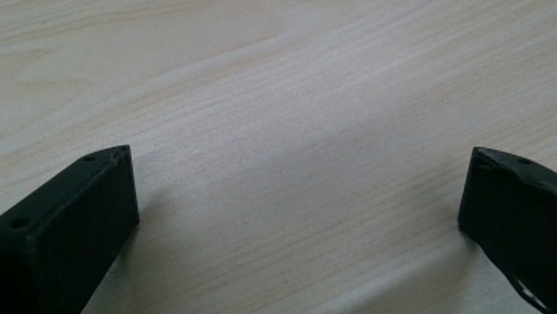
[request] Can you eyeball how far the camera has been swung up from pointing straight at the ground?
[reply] 23°.
